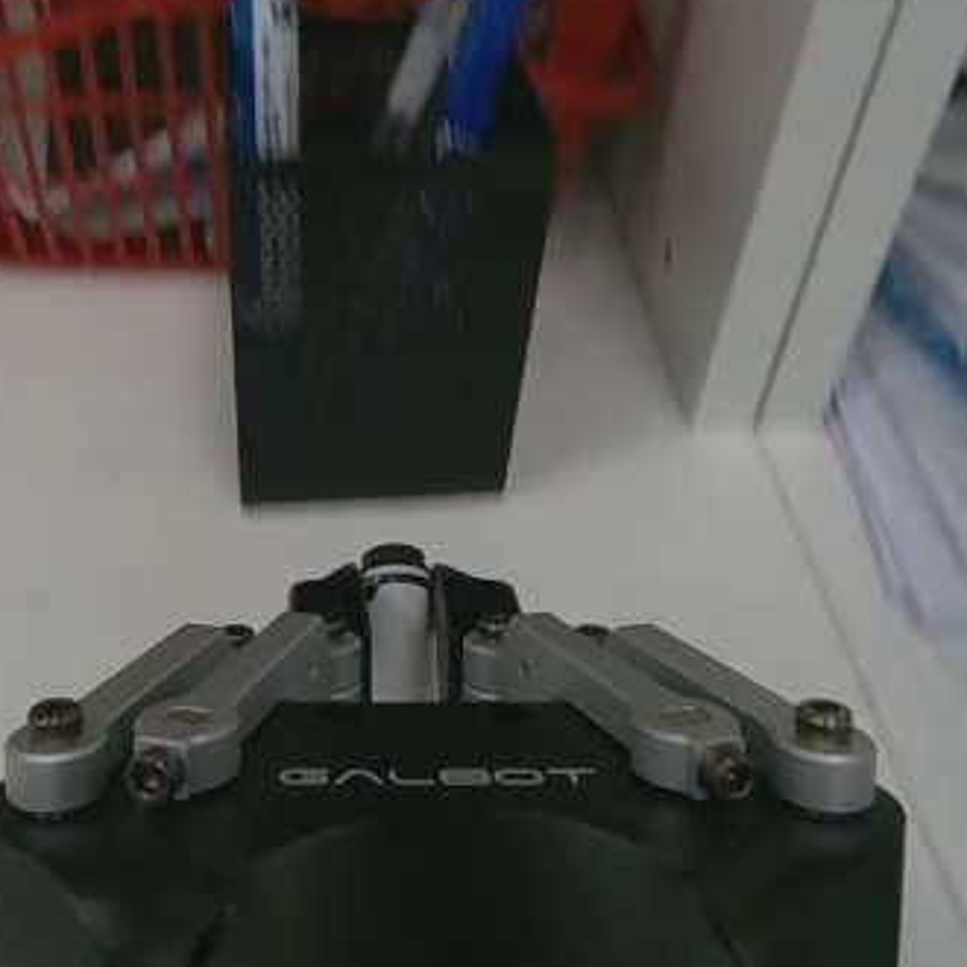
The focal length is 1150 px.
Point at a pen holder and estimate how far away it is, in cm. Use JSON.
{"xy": [385, 273], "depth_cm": 25.9}
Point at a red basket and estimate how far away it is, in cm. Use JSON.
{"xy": [39, 68], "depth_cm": 33.1}
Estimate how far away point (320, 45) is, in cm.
29.6
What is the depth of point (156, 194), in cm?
35.9
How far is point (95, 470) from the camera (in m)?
0.317
